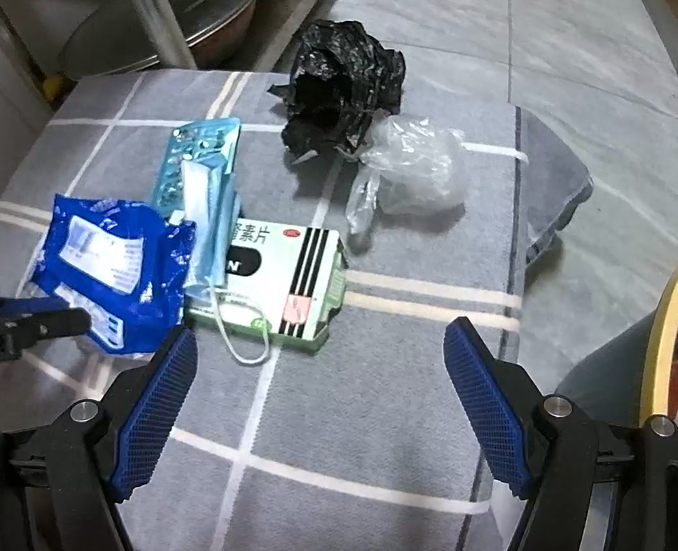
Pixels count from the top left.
- the spot at pixel (621, 183) depth estimate: 517 mm.
- line length the spot at pixel (626, 45) to the spot at pixel (316, 187): 909 mm.
- farther item, the spot at pixel (626, 45) vs the spot at pixel (221, 283): The spot at pixel (626, 45).
- depth of the spot at pixel (195, 500): 209 mm.
- depth to the spot at pixel (466, 253): 254 mm.
- the spot at pixel (316, 187) depth: 289 mm.
